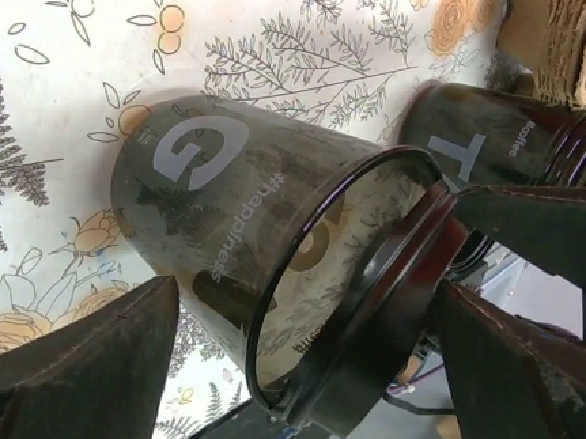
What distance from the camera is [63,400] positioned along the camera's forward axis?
8.2cm

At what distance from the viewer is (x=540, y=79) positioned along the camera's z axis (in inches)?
13.43

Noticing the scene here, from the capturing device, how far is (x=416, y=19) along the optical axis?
0.29 m

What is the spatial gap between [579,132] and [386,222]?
163mm

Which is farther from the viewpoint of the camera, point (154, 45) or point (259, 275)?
point (154, 45)

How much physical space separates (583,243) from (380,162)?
8.7 centimetres

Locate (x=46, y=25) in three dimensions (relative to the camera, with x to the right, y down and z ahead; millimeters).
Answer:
(-70, -55, 154)

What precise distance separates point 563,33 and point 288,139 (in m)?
0.24

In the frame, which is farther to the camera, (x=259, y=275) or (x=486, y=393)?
(x=259, y=275)

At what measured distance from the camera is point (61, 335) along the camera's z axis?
100 millimetres

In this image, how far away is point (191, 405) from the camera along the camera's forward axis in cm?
29.4

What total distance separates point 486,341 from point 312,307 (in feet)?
0.17

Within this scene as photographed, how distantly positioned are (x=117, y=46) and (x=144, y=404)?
112 mm

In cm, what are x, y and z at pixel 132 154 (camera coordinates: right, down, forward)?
(-5.5, -2.2, 18.6)

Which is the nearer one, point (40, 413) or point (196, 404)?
point (40, 413)

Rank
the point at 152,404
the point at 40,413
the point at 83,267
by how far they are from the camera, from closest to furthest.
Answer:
the point at 40,413 < the point at 152,404 < the point at 83,267

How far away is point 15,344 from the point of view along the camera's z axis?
7.62 inches

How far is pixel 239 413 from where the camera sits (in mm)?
347

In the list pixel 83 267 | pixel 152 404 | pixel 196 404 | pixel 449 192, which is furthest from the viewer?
pixel 196 404

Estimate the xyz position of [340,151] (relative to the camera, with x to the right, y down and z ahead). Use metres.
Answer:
(0.013, -0.019, 0.148)

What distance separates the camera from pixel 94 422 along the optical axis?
0.307ft

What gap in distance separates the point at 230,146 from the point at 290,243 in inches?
1.88

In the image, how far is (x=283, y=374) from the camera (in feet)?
0.48
